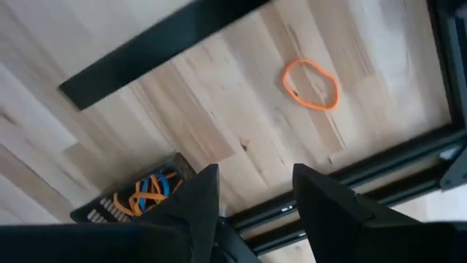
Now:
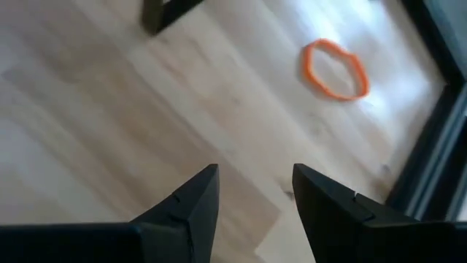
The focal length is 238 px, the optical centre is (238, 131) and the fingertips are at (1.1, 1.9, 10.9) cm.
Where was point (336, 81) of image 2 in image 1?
[309, 92]
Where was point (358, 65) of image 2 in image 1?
[337, 84]
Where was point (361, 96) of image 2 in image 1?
[328, 108]
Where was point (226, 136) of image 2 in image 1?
[212, 105]
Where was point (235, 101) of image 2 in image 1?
[222, 87]
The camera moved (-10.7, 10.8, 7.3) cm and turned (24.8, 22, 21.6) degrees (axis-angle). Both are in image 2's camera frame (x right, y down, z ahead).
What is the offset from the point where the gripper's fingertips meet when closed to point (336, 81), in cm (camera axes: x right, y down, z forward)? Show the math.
Match in image 1: (309, 92)
Lens distortion: small
Without the rotation = (309, 92) rotated by (-24.8, -22, -21.6) degrees = (217, 189)
Shift in x = 217 - 336 = -119 px
Pixels from centre = 217 - 238 = -21 px
Depth = (focal length × move right - pixels from centre × move ahead) / shift = (238 × (-10.7) - (-21) × 7.3) / (-119) = (-2546.6 - (-153.3)) / (-119) = -2393.3 / (-119) = 20.1 cm
Right of the camera = (x - centre x) × depth / focal length = (336 - 238) × 20.1 / 238 = 8.3 cm
Down from the camera = (y - centre y) × depth / focal length = (81 - 131) × 20.1 / 238 = -4.2 cm
From the fingertips = (right, down, depth) - fingertips = (8.3, -4.2, 20.1) - (1.1, 1.9, 10.9) = (7.2, -6.1, 9.2) cm
Between the fingers? no
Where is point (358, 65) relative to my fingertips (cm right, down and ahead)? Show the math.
Match in image 1: (337, 84)
Lens distortion: small
Without the rotation = (337, 84) rotated by (-24.8, -22, -21.6) degrees = (238, 173)
Shift in x = 238 - 358 = -120 px
Pixels from centre = 238 - 238 = 0 px
Depth = (focal length × move right - pixels from centre × move ahead) / shift = (238 × (-10.7) - 0 × 7.3) / (-120) = (-2546.6 - 0) / (-120) = -2546.6 / (-120) = 21.2 cm
Right of the camera = (x - centre x) × depth / focal length = (358 - 238) × 21.2 / 238 = 10.7 cm
Down from the camera = (y - centre y) × depth / focal length = (65 - 131) × 21.2 / 238 = -5.9 cm
From the fingertips = (right, down, depth) - fingertips = (10.7, -5.9, 21.2) - (1.1, 1.9, 10.9) = (9.6, -7.8, 10.3) cm
Between the fingers? no
